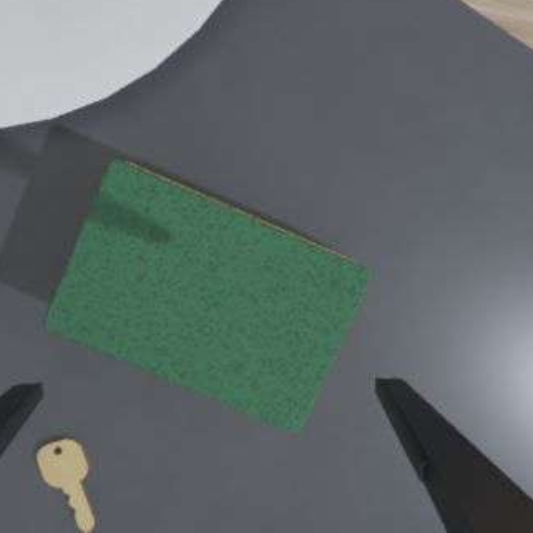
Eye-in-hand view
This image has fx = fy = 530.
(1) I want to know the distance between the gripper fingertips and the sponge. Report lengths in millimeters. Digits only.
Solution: 65
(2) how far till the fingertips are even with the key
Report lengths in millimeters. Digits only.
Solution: 81
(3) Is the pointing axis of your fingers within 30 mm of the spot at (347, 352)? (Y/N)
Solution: N.
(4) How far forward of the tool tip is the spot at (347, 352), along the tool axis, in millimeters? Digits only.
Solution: 94
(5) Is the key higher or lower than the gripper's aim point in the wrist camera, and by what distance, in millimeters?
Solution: down by 88
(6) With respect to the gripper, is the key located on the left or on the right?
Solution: left
